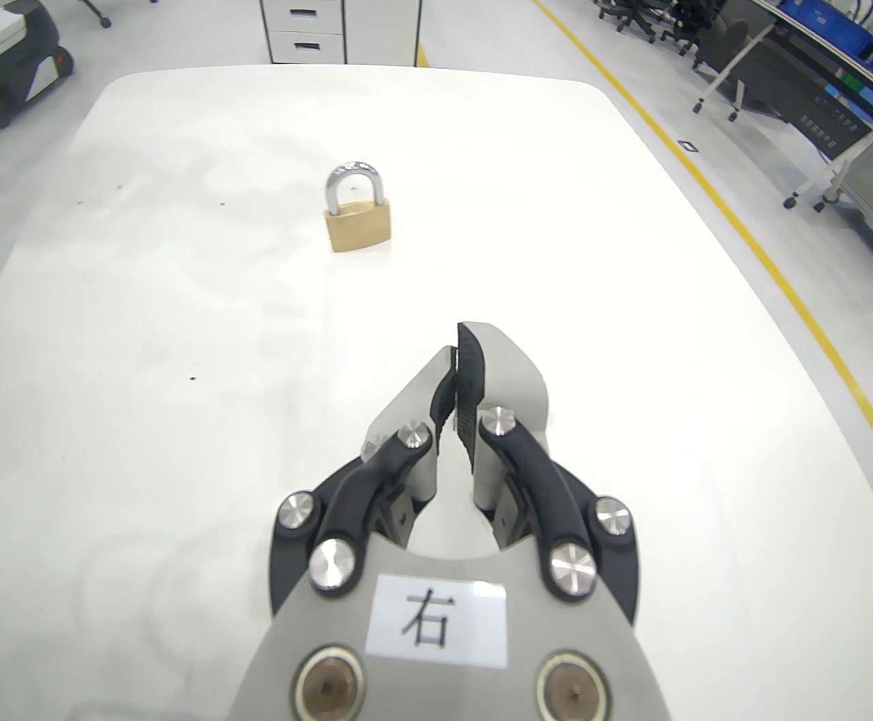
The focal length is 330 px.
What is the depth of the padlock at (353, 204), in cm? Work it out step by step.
Physical size ≈ 4.2 cm
Edges: (325, 211), (386, 198)
Apparent size = √((386 − 325)² + (211 − 198)²) = 62 px
Depth = focal length × physical size / apparent size = 330 × 4.2 / 62 = 22.4 cm
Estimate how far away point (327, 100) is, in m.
0.35
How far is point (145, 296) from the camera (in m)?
0.21
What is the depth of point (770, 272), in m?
1.41
